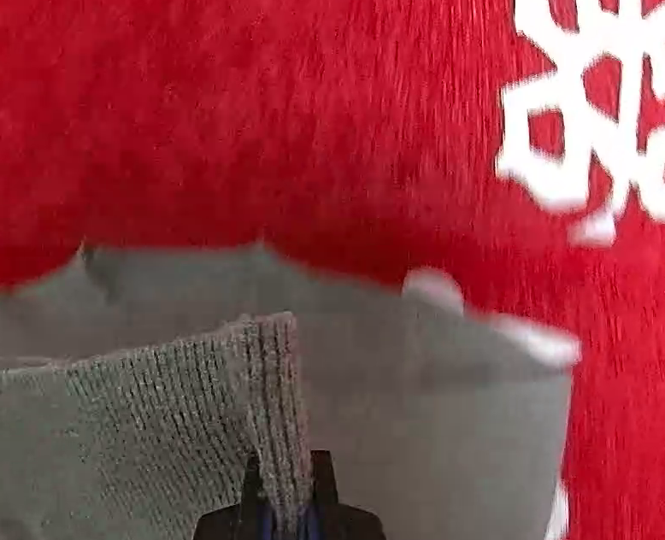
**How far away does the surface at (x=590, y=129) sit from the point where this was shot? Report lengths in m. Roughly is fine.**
About 0.23 meters

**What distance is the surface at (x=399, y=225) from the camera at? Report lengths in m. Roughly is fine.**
About 0.30 meters

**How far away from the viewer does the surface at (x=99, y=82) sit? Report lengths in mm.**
About 242 millimeters

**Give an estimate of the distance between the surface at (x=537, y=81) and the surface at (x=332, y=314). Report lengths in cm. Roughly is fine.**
About 18 centimeters

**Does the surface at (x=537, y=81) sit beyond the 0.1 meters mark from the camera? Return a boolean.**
True

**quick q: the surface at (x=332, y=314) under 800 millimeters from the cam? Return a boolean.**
True

